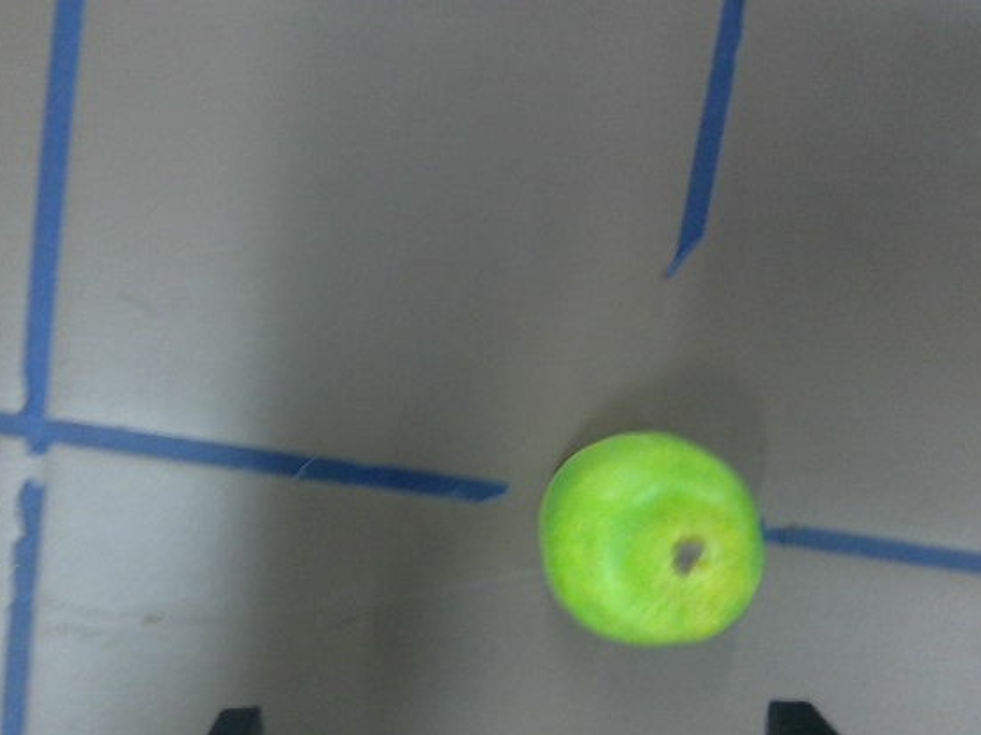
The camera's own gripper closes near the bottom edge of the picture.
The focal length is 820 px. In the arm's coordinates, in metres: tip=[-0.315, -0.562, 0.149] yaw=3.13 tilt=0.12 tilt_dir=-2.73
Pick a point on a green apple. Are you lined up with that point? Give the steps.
Green apple: at (650, 541)
Going straight down, the gripper lands at: (434, 540)
Gap right in the image ≈ 0.067 m
Gap up in the image ≈ 0.011 m
Image right, in the arm's axes = (cos(yaw), sin(yaw)) = (cos(3.13), sin(3.13)) = (-1.000, 0.012)
Image up, in the arm's axes = (-sin(yaw), cos(yaw)) = (-0.012, -1.000)
Move = gap right * image right + gap up * image up = 0.067 * (-1.000, 0.012) + 0.011 * (-0.012, -1.000) = (-0.067, -0.010) m
Goal = tip + move = (-0.315, -0.562) + (-0.067, -0.010) = (-0.382, -0.572) m
Length of the move = sqrt((-0.067)^2 + (-0.010)^2) = 0.068 m
Lined up (within 0.02 m)? 0.068 >= 0.02, so no
